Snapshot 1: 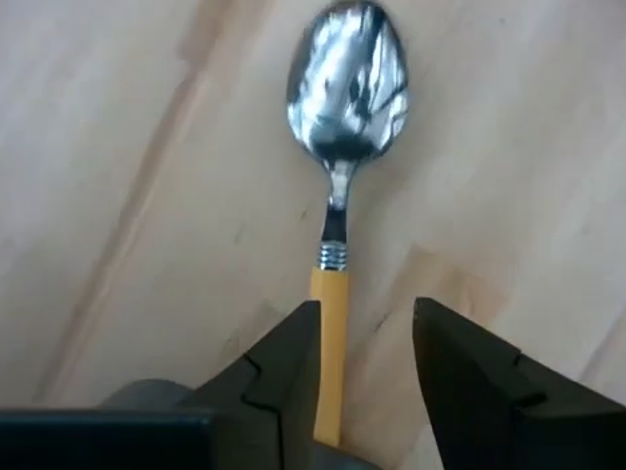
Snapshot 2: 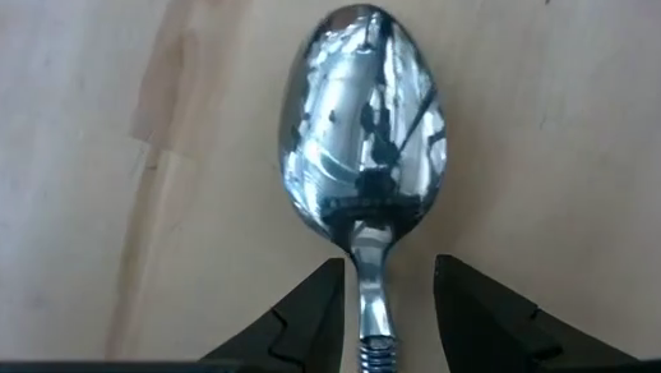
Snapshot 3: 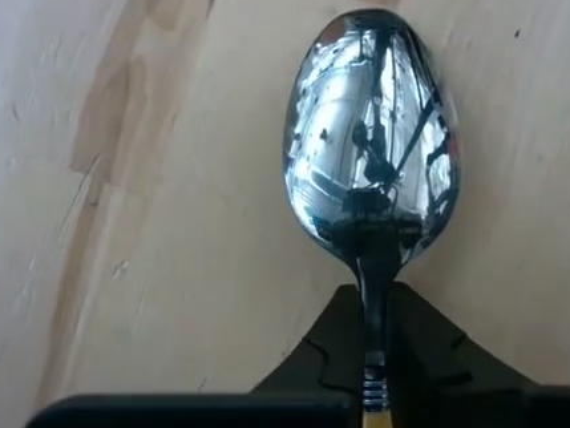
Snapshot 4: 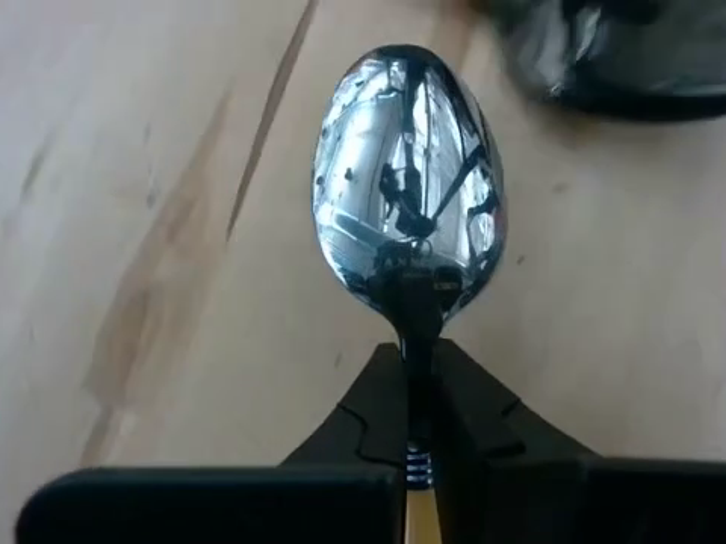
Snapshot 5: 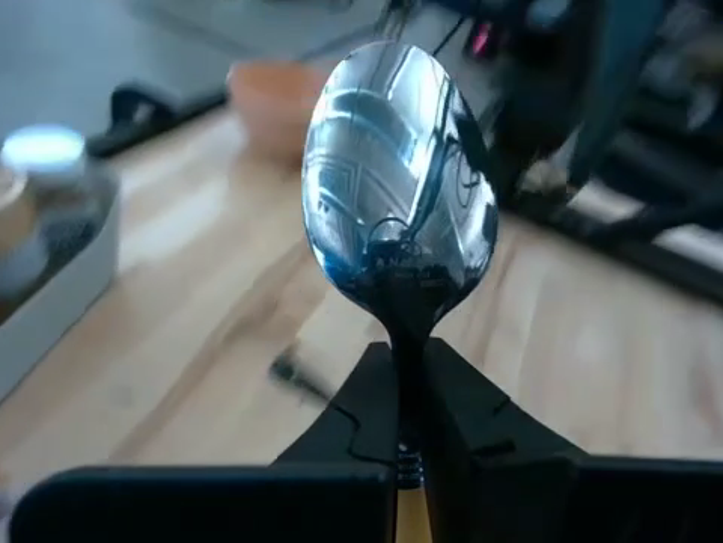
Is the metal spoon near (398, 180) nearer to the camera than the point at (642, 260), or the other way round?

The metal spoon near (398, 180) is closer to the camera.

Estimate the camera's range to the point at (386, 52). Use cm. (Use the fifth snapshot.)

Depth: 10.2 centimeters.

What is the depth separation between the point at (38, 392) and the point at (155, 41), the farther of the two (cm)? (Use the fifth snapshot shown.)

It's 271.9 centimeters deeper.

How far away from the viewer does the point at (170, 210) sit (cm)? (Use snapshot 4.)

Around 12.7 centimeters.

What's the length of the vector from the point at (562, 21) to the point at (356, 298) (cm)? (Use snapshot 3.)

Somewhere around 7.9 centimeters.

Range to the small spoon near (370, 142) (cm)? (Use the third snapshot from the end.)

About 9.2 centimeters from the camera.

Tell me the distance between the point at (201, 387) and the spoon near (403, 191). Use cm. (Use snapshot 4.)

About 7.1 centimeters.

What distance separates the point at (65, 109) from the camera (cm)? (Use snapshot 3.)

Roughly 10.9 centimeters.

